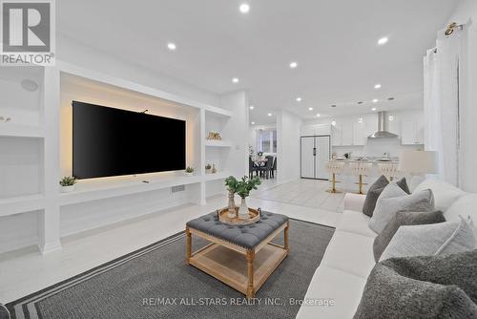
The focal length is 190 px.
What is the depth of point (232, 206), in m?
2.088
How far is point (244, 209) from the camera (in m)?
2.006
